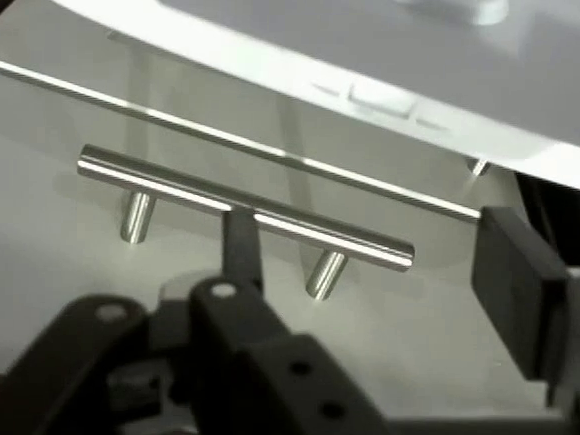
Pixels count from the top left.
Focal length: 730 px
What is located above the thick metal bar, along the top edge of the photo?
A white object with a curved edge
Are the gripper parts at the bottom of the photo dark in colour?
Yes, they are dark.
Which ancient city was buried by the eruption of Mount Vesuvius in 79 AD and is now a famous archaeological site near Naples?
Pompeii
Along the camera's viewing axis, how much farther is pixel (470, 66) than pixel (405, 113)? Answer in a sentence.
The camera's distance to pixel (470, 66) is greater than its distance to pixel (405, 113) by 34 mm.
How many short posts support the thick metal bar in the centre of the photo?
Two short posts support the bar.
What distance is the bar handle at (287, 222) from the camera at? Answer in a sentence.
The distance between the lens and the bar handle at (287, 222) is 268 mm.
Is pixel (68, 139) further back in the scene than pixel (514, 97)?
yes
